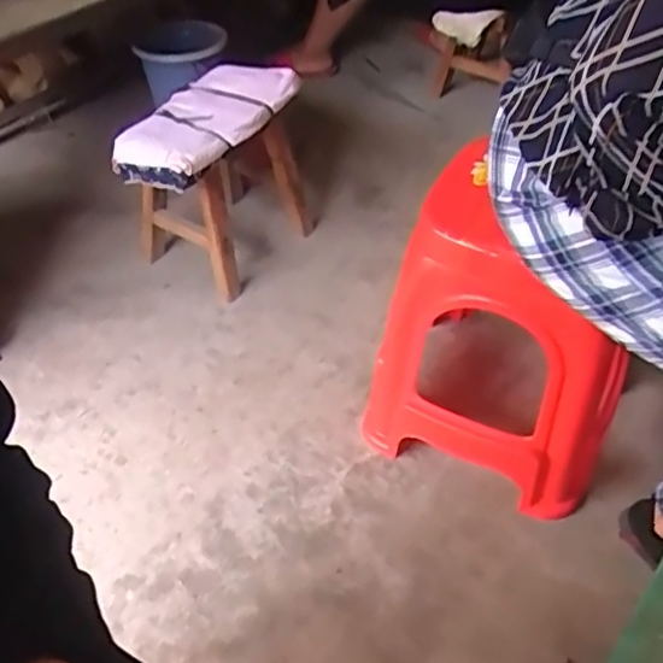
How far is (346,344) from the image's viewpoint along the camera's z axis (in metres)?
1.49

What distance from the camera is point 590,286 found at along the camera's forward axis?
834 mm

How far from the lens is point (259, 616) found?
42.15 inches

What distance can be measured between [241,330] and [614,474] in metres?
0.79

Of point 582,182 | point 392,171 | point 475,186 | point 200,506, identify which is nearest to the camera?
point 582,182

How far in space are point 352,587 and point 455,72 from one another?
1663 mm

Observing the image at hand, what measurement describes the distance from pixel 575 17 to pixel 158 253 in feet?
3.83

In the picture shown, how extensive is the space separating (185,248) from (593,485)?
3.395 feet

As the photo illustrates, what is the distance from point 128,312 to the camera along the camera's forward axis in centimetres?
166.1

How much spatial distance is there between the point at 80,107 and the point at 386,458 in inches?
59.41

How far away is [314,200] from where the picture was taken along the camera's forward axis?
2.15 metres

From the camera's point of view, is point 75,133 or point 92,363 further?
point 75,133

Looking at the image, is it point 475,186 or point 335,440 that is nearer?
point 475,186

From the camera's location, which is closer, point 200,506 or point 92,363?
point 200,506

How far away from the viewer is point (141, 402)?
54.14 inches

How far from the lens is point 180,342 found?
5.021ft

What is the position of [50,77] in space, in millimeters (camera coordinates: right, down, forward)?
(-879, -792, 2187)

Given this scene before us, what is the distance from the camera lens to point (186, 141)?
53.07 inches

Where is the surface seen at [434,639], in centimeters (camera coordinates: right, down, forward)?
(15.1, 45.1, 102.5)

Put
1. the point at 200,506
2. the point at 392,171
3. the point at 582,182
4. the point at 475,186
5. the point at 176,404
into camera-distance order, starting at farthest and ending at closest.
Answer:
the point at 392,171 > the point at 176,404 > the point at 200,506 > the point at 475,186 > the point at 582,182

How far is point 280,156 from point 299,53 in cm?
105.2

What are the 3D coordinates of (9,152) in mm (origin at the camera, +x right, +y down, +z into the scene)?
(-945, -525, 2053)

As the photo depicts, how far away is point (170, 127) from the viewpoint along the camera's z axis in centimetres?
139.1
